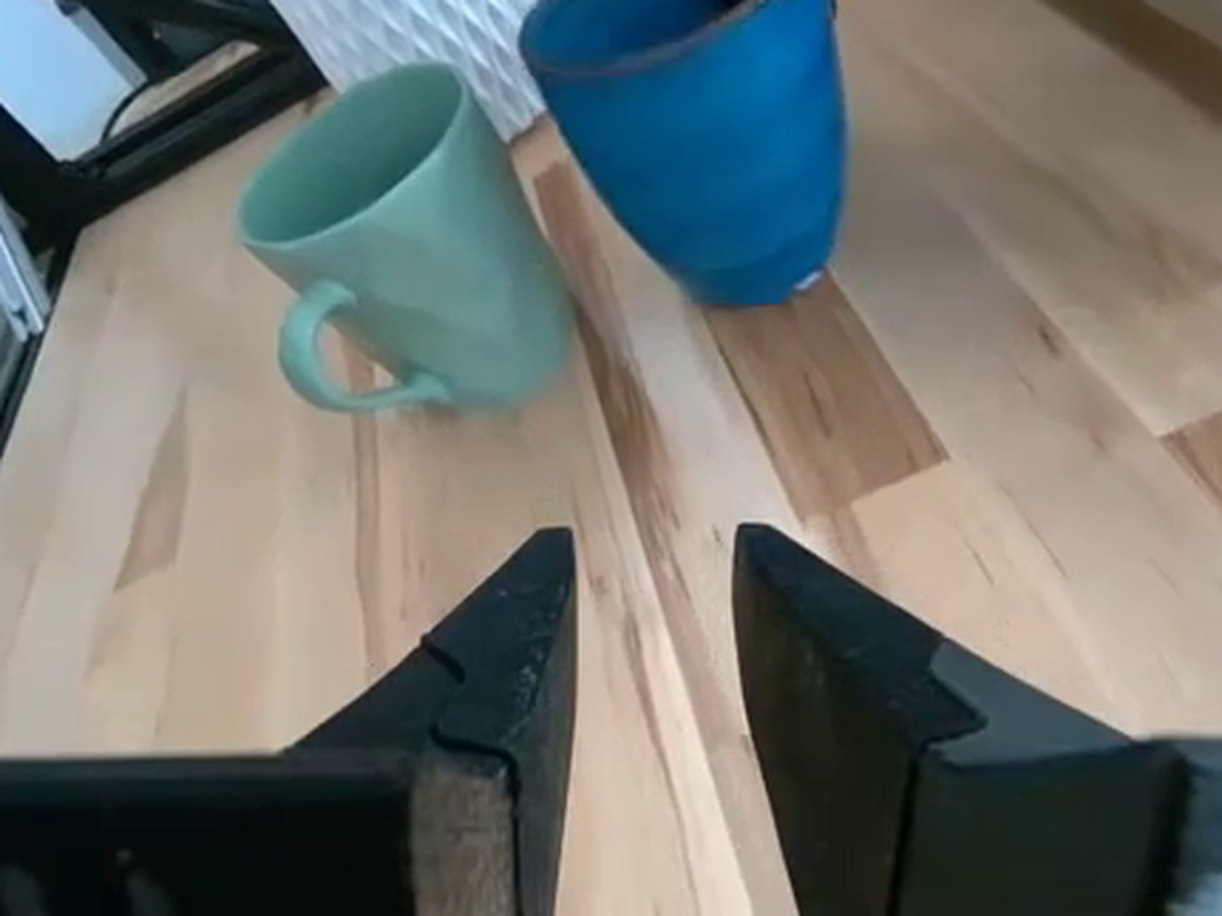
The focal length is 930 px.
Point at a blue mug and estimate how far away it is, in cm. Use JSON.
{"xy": [690, 83], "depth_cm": 23.6}
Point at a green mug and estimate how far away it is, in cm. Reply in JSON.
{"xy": [389, 222], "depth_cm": 26.9}
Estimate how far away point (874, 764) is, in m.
0.069
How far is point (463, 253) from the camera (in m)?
0.288
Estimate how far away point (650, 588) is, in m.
0.263
